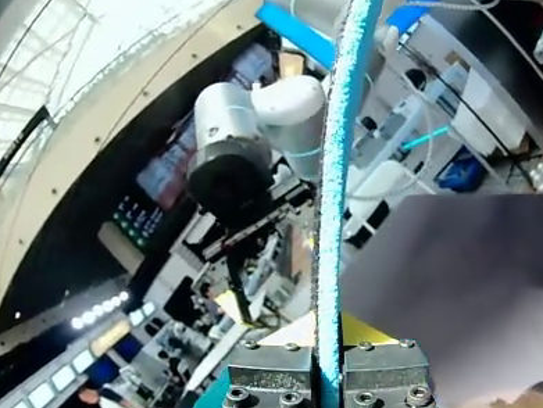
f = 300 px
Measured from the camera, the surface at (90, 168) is 5.12 m away.
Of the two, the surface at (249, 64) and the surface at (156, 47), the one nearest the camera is the surface at (156, 47).
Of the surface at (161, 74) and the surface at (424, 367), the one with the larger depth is the surface at (161, 74).
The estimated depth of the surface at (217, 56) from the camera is 5.47 m.
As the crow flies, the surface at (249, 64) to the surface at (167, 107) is 1.92 m.
